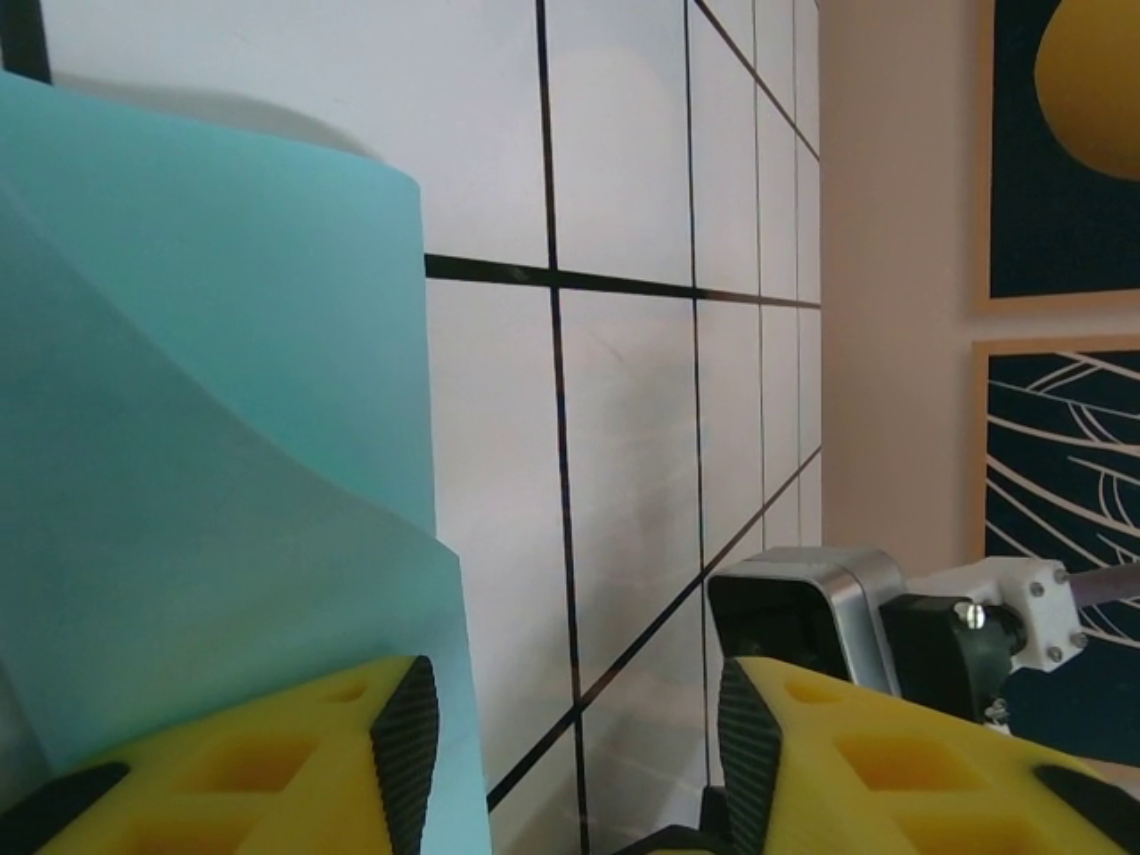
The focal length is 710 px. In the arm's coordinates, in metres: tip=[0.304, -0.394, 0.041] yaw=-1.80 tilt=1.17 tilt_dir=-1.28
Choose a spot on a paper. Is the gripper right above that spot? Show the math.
Paper: pixel (216, 458)
Going straight down, the gripper lands at: (391, 655)
Offset right in the image ≈ -0.031 m
Offset up in the image ≈ 0.031 m
Image right, in the arm's axes = (cos(yaw), sin(yaw)) = (cos(-1.80), sin(-1.80)) = (-0.227, -0.974)
Image up, in the arm's axes = (-sin(yaw), cos(yaw)) = (0.974, -0.227)
Move = offset right × image right + offset up × image up = -0.031 × (-0.227, -0.974) + 0.031 × (0.974, -0.227) = (0.037, 0.023) m
Goal = tip + move = (0.304, -0.394) + (0.037, 0.023) = (0.341, -0.371) m
Length of the move = √(0.037² + 0.023²) = 0.044 m
Lined up (within 0.02 m)? 0.044 ≥ 0.02, so no
